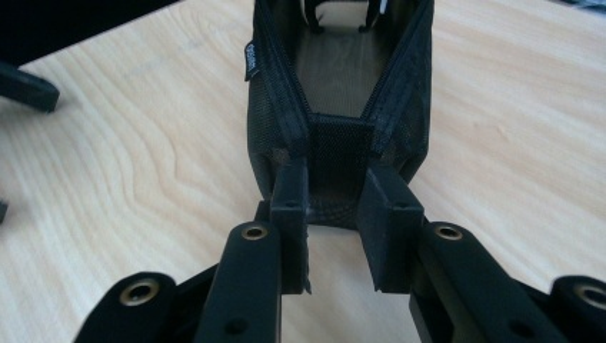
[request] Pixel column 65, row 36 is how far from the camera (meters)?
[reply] 0.337 m
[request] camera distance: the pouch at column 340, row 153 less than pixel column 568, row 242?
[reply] yes
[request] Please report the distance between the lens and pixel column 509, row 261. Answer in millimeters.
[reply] 147 mm
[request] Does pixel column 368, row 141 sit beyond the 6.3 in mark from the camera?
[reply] no
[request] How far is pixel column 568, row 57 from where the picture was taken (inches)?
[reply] 9.3 in
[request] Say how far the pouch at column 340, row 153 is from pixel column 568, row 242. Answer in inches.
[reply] 5.4 in
